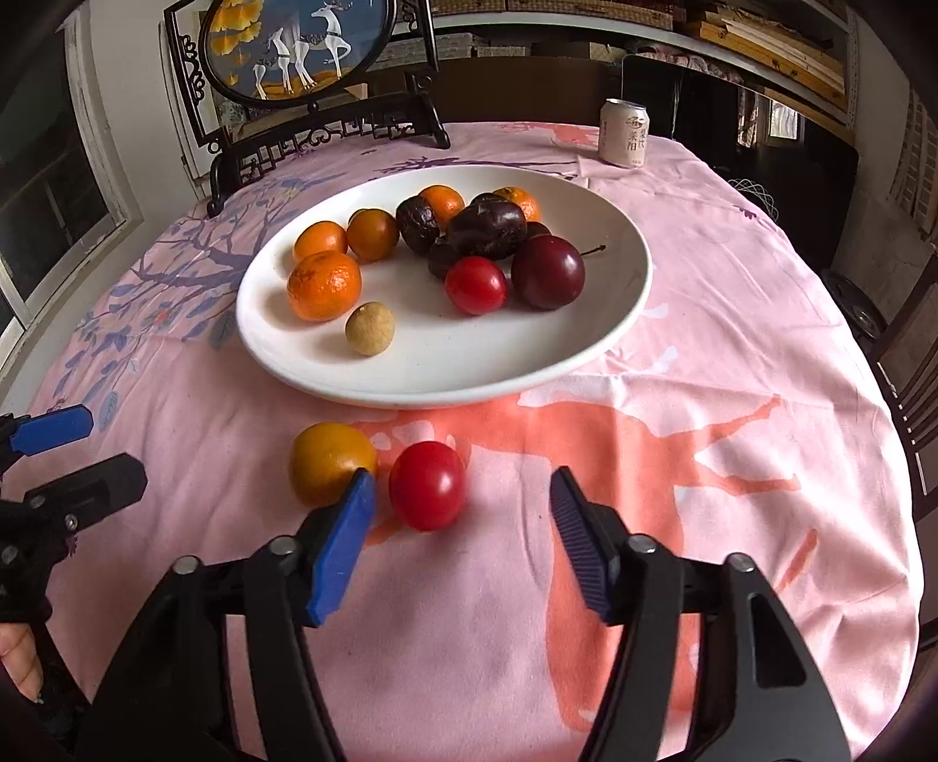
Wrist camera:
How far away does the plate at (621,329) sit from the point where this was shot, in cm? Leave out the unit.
13.9
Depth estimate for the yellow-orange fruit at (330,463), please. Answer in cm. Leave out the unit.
12.1
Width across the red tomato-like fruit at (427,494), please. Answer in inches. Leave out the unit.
1.1
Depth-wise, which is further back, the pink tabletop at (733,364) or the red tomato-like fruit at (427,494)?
pink tabletop
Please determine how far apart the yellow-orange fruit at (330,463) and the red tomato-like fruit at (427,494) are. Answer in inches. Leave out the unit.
1.4
